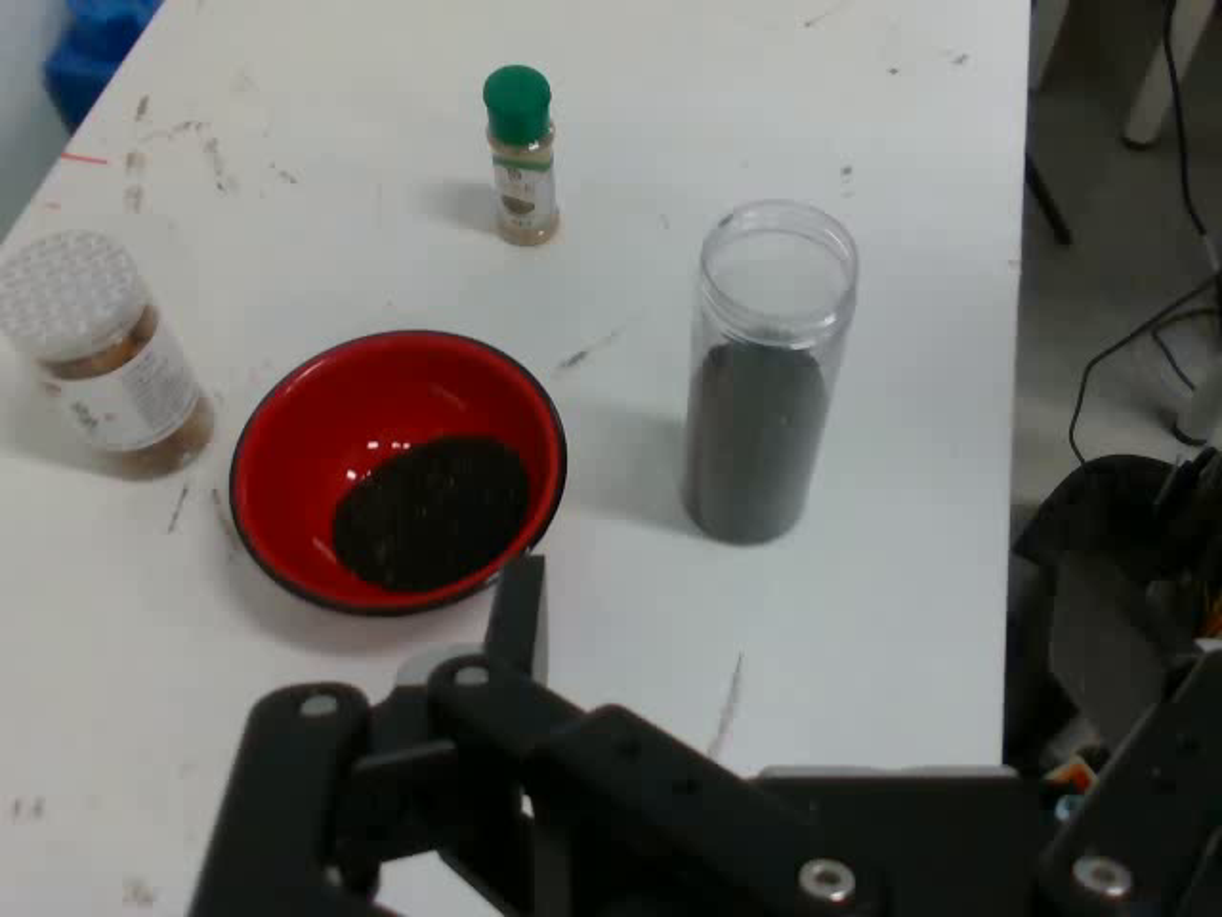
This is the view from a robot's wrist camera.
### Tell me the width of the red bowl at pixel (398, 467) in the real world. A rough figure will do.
16 centimeters

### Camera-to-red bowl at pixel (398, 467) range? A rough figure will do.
59 centimeters

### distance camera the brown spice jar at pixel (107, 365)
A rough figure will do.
53 centimeters

